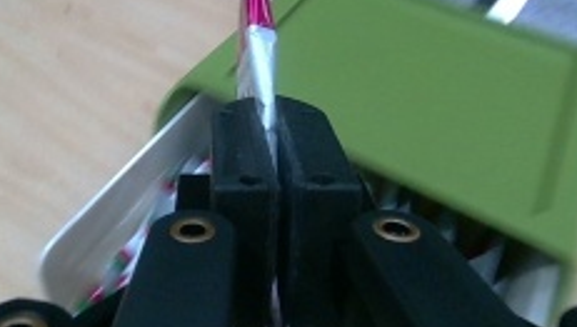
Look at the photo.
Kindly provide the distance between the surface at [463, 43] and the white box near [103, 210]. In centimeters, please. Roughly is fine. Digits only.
17
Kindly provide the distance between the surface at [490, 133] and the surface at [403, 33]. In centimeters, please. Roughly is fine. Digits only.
6
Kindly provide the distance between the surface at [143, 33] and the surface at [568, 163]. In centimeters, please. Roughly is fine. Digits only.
32
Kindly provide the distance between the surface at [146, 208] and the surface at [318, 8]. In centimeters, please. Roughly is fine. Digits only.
12
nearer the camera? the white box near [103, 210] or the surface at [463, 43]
white box near [103, 210]
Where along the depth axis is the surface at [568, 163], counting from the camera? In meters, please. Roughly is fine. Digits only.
0.20
